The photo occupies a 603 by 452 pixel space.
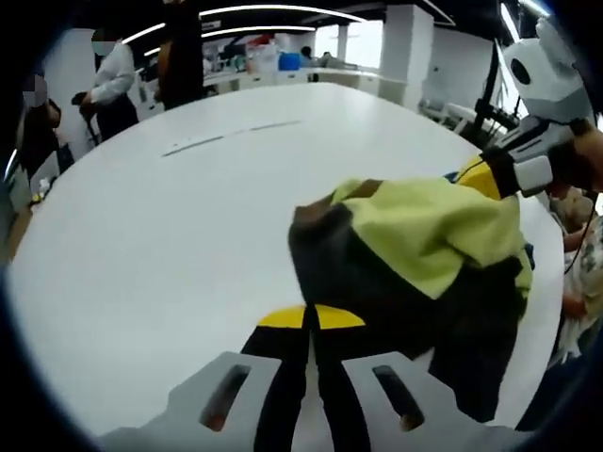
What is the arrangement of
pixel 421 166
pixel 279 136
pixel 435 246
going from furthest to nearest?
pixel 279 136 > pixel 421 166 > pixel 435 246

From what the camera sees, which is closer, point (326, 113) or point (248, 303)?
point (248, 303)

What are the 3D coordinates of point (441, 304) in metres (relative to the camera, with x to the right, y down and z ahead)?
(0.070, 0.044, 0.083)

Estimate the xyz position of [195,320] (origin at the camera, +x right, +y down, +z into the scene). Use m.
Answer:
(-0.078, 0.067, 0.109)

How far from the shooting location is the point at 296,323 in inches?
3.35

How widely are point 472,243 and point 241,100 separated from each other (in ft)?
2.374

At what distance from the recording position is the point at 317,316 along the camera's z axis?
9.2cm

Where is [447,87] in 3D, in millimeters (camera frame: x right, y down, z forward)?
(2818, -2773, 2651)

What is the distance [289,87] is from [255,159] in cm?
72.0

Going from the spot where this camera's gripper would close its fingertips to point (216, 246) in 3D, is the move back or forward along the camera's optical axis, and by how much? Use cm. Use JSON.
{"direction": "forward", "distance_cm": 3.0}

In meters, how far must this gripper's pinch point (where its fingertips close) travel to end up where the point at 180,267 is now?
0.105

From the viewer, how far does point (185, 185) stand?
0.216 m

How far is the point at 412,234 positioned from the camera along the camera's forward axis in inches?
3.48

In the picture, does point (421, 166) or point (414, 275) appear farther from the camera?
point (421, 166)

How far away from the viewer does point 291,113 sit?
415 millimetres

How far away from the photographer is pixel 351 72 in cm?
217.7

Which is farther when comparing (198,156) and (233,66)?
(233,66)

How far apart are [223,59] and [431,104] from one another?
4.603 m

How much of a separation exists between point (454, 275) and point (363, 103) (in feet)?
2.062

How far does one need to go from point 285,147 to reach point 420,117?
521mm

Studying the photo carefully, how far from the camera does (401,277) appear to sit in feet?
0.300

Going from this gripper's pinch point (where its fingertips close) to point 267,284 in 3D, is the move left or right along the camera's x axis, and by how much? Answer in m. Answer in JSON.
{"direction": "left", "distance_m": 0.027}

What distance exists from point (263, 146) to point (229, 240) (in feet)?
0.596

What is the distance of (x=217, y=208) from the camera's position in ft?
0.611

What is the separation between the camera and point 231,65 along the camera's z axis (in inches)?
133.72

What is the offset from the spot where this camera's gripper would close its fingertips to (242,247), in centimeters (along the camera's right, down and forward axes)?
(-5.2, -3.0, 3.1)

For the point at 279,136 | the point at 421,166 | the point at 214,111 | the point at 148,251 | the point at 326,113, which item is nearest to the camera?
the point at 148,251
